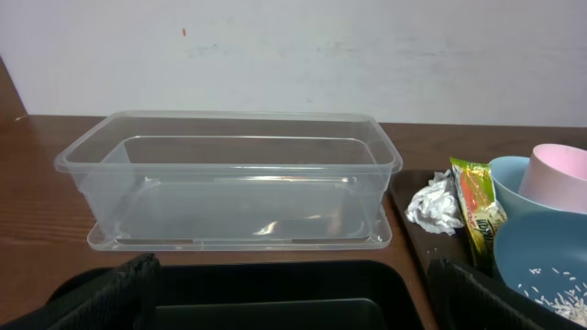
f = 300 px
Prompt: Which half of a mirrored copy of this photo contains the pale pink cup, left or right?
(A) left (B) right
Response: (A)

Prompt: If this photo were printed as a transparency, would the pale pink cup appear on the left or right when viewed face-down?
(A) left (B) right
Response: (A)

